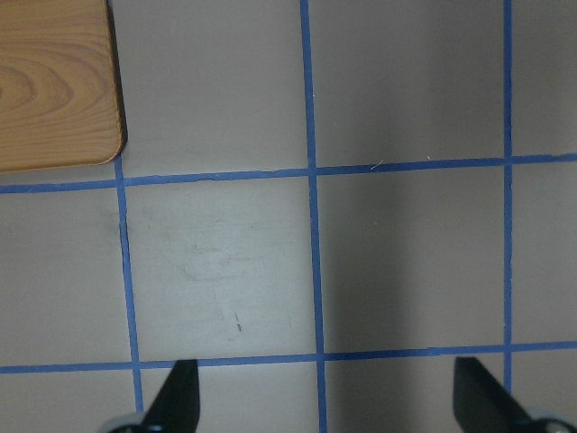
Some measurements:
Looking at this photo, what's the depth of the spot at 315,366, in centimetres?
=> It's 54.3 cm away.
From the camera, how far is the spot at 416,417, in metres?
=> 0.547 m from the camera.
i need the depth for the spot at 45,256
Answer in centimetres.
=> 53.5 cm.
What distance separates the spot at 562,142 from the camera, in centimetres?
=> The depth is 51.1 cm.
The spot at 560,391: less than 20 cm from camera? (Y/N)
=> N
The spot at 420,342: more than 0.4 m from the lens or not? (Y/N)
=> Y
